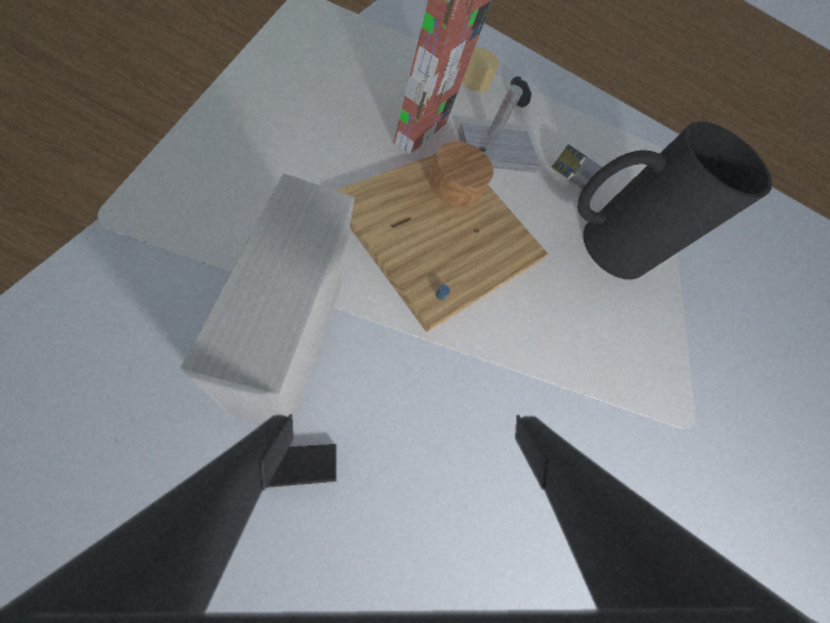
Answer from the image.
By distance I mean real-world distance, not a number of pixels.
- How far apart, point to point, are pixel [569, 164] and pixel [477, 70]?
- 14.1 cm
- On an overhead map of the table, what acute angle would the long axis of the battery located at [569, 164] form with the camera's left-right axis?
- 32°
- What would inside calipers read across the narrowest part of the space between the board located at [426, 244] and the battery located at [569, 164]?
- 8.6 cm
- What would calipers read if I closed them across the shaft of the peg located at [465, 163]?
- 5.0 cm
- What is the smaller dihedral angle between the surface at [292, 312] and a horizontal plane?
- 0°
